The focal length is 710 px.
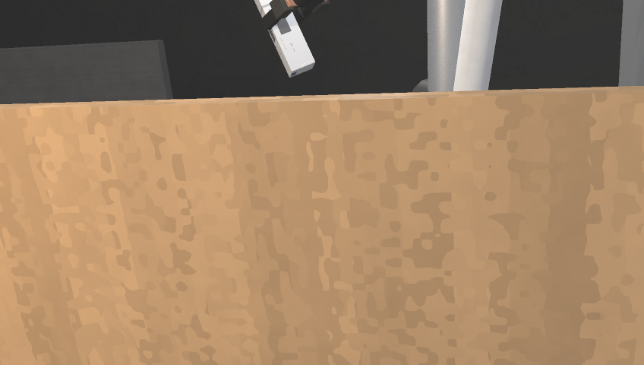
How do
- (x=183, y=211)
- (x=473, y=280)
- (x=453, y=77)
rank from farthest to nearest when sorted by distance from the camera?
(x=453, y=77) > (x=183, y=211) > (x=473, y=280)

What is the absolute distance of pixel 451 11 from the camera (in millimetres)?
1217

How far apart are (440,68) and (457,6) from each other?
11.0 cm

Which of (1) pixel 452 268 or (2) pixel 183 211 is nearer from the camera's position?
(1) pixel 452 268

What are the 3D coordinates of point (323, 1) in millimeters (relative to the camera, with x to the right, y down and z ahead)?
(3, -318, 1256)

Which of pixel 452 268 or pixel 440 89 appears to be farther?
pixel 440 89

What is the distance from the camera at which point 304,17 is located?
50.83 inches

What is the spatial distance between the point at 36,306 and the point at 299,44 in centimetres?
66.4

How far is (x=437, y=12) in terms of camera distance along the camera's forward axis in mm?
1229

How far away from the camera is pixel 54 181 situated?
29.40 inches

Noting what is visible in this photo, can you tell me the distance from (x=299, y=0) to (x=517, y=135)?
0.679 metres

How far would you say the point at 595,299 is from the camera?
0.642 metres

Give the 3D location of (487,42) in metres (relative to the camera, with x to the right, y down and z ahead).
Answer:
(0.239, -0.203, 1.030)

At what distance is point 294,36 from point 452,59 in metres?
0.283

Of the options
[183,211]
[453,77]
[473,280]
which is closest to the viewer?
[473,280]

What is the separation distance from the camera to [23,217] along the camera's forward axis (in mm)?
775

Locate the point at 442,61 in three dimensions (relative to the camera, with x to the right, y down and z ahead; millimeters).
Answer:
(212, -213, 1251)

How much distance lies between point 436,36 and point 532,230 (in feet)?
2.232

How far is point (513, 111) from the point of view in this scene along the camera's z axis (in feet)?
1.964

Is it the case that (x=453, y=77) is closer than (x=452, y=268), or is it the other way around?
(x=452, y=268)

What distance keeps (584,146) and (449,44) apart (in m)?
0.675

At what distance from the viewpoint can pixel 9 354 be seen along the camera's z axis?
0.859m

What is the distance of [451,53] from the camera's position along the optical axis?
124.1cm
